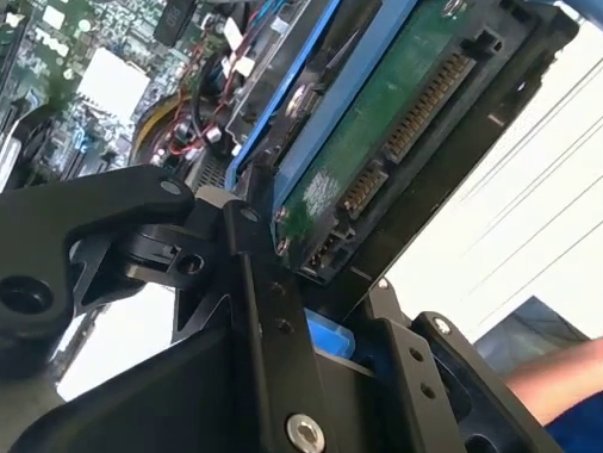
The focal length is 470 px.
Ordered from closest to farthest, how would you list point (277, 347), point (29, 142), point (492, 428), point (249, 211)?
point (277, 347) < point (492, 428) < point (249, 211) < point (29, 142)

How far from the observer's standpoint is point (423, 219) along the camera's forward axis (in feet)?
0.364

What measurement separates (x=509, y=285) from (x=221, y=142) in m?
0.358

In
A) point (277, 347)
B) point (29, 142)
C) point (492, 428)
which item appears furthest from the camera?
point (29, 142)

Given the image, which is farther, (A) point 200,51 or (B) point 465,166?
(A) point 200,51

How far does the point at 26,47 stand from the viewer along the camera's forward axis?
0.366m

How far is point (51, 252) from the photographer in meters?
0.073

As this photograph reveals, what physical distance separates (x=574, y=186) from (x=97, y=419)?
0.488 meters

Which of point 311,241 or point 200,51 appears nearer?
point 311,241

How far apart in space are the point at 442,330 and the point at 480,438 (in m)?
0.026

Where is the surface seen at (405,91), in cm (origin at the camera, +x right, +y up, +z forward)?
(2.4, 3.1, 11.0)

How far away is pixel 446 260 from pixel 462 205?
0.066 meters

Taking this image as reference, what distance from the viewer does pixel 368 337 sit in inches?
4.43

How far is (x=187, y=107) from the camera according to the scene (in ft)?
1.096

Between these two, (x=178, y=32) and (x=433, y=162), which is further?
(x=178, y=32)

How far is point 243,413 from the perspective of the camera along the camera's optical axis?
0.071m

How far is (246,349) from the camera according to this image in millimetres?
79

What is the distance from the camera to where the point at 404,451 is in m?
0.080

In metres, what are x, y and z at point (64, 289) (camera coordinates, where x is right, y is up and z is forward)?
(-0.036, -0.009, 0.069)

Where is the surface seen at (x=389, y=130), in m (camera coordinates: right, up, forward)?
(0.020, 0.022, 0.111)

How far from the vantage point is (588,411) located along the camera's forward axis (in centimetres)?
92.9

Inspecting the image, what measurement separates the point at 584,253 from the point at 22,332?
55.3cm

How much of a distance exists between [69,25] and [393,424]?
0.391 meters
